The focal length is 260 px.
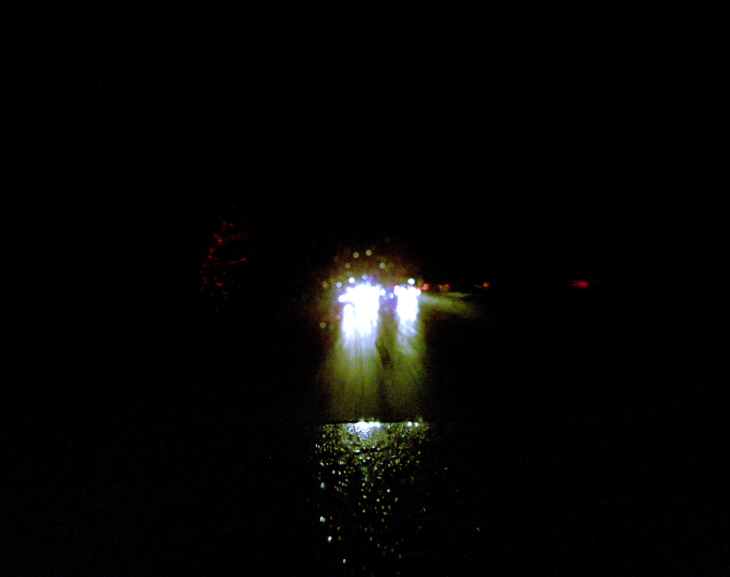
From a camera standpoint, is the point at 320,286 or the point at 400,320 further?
the point at 320,286

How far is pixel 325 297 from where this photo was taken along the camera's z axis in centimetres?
4316

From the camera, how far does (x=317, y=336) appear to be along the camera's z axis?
29.9ft

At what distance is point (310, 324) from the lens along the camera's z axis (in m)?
12.1

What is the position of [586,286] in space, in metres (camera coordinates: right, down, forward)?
(20.35, -0.48, 23.65)

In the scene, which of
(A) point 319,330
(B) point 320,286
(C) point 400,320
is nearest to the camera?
(A) point 319,330

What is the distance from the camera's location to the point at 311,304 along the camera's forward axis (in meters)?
27.4

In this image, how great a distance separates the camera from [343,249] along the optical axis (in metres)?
51.9

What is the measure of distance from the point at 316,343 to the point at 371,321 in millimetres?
4960

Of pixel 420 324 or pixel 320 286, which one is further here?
pixel 320 286

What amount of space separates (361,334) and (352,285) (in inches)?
785

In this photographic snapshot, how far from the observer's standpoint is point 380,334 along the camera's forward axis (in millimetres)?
9148

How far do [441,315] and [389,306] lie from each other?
7.68 m

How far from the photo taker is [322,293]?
1888 inches

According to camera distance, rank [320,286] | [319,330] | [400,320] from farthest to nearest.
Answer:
[320,286], [400,320], [319,330]

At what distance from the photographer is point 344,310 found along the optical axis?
19096 millimetres

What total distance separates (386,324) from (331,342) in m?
3.86

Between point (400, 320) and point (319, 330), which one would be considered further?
point (400, 320)

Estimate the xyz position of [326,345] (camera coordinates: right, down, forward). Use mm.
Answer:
(-1195, 1615, 7673)

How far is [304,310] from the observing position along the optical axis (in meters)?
20.1

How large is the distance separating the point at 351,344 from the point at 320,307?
15.5 metres

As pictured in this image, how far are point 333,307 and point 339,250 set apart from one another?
3221 centimetres

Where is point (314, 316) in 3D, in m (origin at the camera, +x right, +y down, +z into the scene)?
(-3.14, 1.53, 15.49)
